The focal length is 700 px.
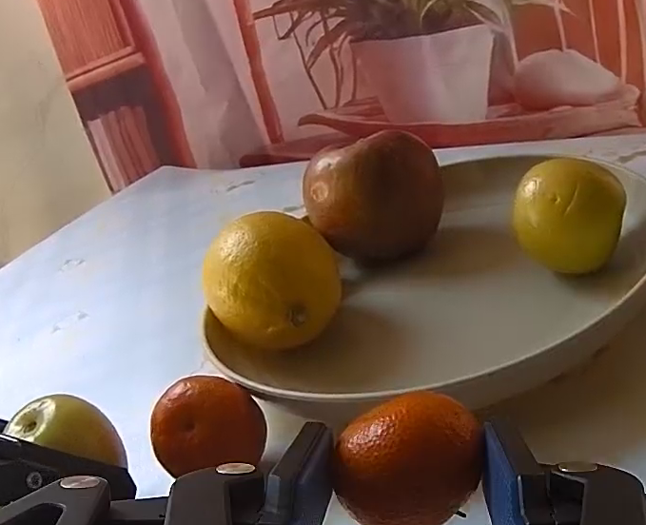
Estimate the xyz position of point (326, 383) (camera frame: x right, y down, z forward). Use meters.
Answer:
(0.001, 0.045, 0.264)

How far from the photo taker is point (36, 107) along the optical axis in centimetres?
106.0

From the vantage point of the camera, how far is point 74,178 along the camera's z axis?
111.5 cm

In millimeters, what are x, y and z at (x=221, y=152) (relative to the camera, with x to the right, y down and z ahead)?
(-116, -124, 796)

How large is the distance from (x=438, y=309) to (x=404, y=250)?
0.05 metres

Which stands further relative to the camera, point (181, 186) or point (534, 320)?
point (181, 186)

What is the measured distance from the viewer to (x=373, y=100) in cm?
65.8

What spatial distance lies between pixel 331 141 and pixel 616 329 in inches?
21.05

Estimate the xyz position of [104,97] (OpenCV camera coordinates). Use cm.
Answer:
(-27.9, -20.6, 85.4)

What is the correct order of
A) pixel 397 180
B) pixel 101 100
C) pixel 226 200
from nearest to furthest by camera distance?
pixel 397 180 → pixel 226 200 → pixel 101 100

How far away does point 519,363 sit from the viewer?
0.20 m

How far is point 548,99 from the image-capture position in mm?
553

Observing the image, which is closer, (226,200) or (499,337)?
(499,337)

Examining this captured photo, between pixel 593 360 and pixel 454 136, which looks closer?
pixel 593 360

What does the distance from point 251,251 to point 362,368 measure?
0.203 ft

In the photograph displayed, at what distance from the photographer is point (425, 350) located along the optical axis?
0.27m

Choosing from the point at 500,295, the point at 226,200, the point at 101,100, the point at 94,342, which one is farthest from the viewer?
the point at 101,100

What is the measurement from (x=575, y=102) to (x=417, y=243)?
0.29 meters

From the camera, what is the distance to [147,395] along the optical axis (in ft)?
1.02

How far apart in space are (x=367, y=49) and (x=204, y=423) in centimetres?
48.2

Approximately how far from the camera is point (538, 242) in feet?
0.87

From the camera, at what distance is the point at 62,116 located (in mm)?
1078

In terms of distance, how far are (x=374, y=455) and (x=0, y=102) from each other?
109.3 cm
